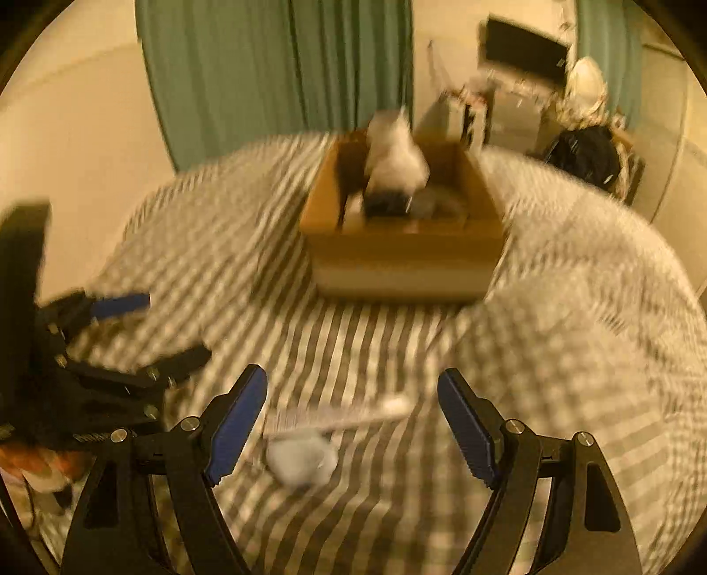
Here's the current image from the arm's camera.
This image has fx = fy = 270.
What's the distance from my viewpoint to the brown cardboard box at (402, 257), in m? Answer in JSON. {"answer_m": 0.235}
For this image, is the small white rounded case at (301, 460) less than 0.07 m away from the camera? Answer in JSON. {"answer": false}
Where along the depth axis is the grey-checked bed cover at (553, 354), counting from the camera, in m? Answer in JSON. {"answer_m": 0.149}
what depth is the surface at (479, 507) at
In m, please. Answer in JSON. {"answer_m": 0.091}
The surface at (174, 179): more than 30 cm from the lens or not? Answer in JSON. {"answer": true}
